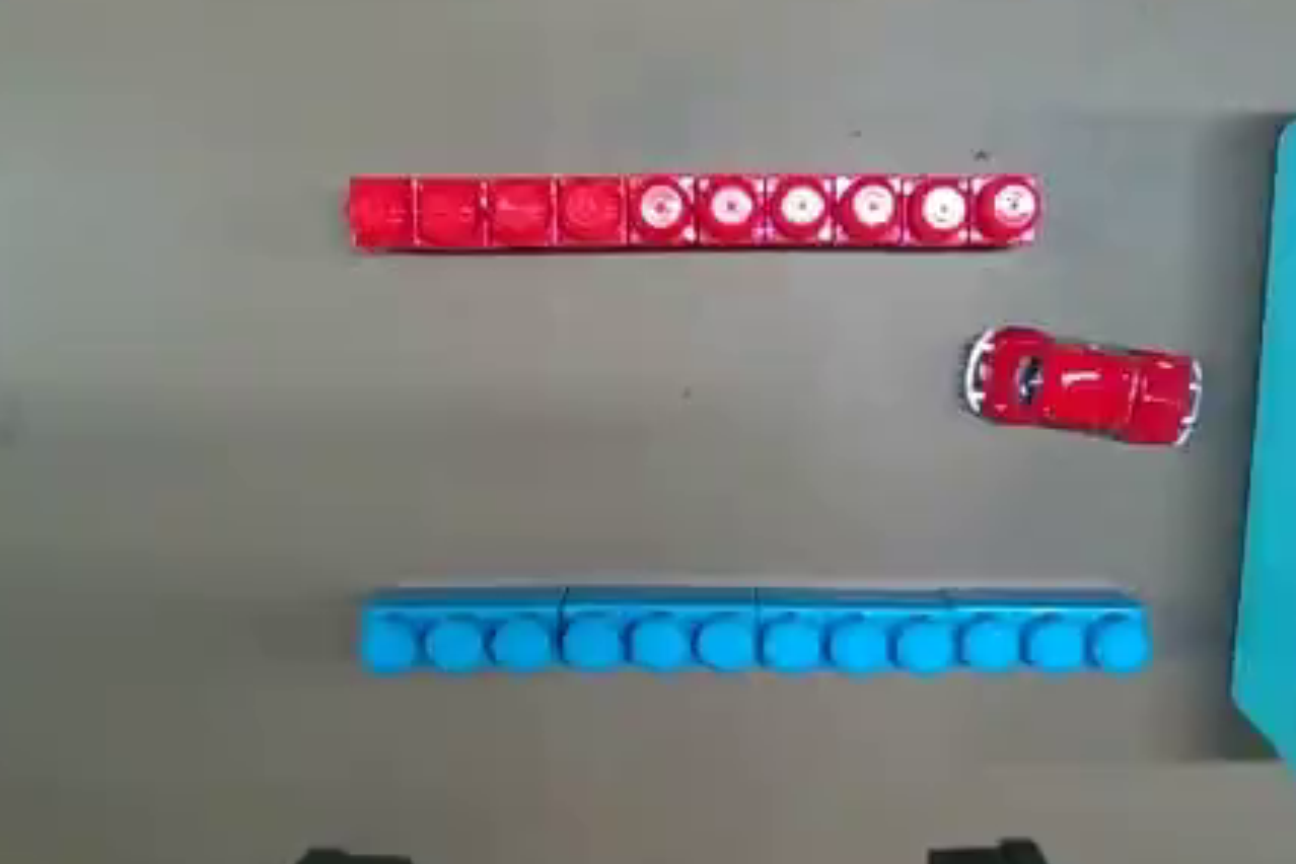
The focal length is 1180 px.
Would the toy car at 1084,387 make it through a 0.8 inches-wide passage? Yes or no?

No

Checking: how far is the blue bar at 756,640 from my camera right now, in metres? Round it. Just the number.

0.57

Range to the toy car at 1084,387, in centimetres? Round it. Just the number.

56

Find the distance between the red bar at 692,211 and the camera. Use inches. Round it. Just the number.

21

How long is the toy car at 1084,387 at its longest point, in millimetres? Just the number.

111

